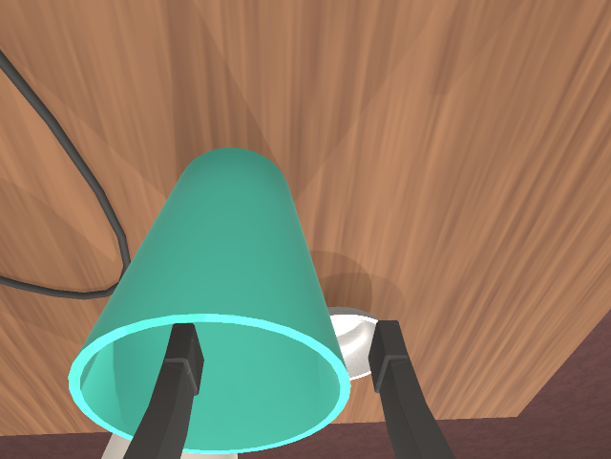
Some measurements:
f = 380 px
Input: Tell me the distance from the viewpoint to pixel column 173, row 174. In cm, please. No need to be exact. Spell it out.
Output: eighteen centimetres
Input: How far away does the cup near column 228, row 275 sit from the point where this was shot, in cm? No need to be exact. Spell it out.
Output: ten centimetres
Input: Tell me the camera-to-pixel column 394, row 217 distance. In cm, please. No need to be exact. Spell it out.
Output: twenty-one centimetres
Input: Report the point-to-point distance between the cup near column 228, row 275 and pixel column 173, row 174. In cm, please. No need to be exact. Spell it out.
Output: ten centimetres
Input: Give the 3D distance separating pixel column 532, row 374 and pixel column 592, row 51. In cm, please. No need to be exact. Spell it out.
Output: twenty-seven centimetres
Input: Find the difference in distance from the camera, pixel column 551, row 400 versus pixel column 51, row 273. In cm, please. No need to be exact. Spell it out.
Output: one hundred ninety-two centimetres
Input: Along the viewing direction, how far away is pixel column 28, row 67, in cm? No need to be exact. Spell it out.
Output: fourteen centimetres
